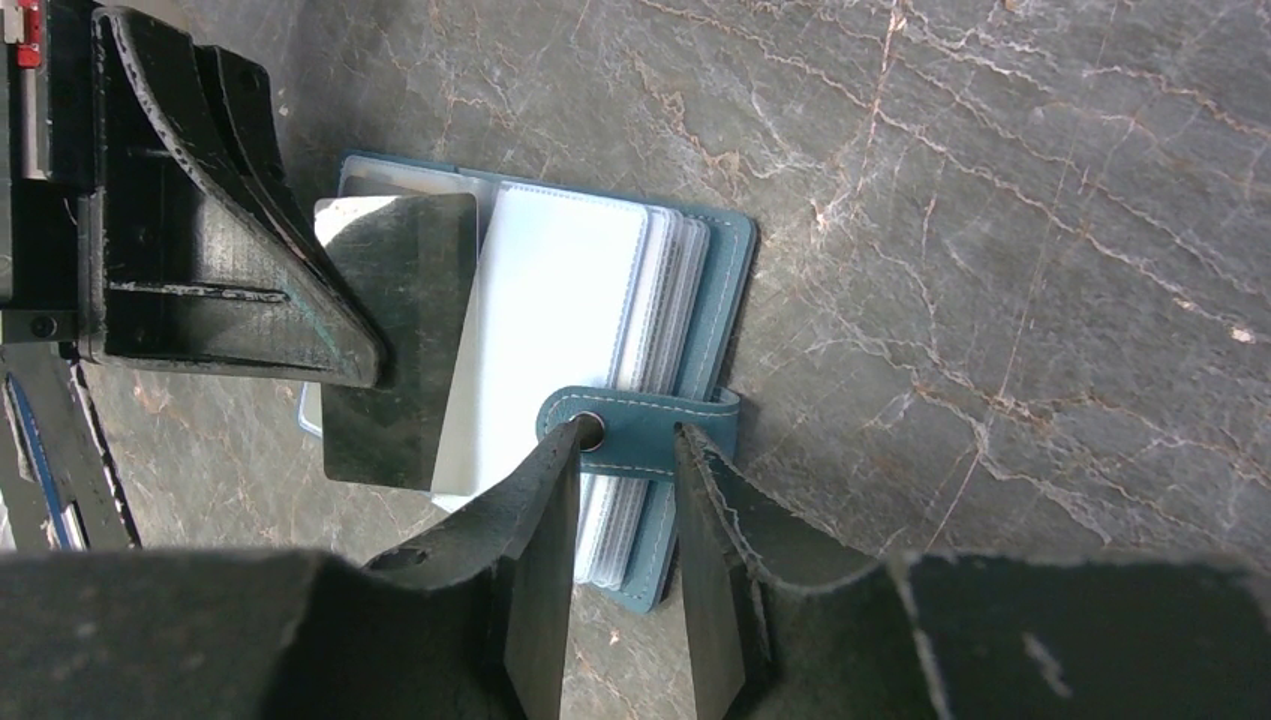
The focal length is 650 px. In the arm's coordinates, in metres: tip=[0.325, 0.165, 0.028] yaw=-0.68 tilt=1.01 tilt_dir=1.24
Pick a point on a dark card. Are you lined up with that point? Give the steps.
Dark card: at (393, 338)
Going straight down, the gripper lands at: (629, 434)
Error right in the image ≈ -0.079 m
Error up in the image ≈ 0.025 m
Image right, in the arm's axes = (cos(yaw), sin(yaw)) = (cos(-0.68), sin(-0.68)) = (0.778, -0.629)
Image up, in the arm's axes = (-sin(yaw), cos(yaw)) = (0.629, 0.778)
Move = error right × image right + error up × image up = -0.079 × (0.778, -0.629) + 0.025 × (0.629, 0.778) = (-0.046, 0.069) m
Target = tip + move = (0.325, 0.165) + (-0.046, 0.069) = (0.279, 0.234) m
Length of the move = √((-0.046)² + 0.069²) = 0.083 m
Lined up (within 0.02 m)? 0.083 ≥ 0.02, so no
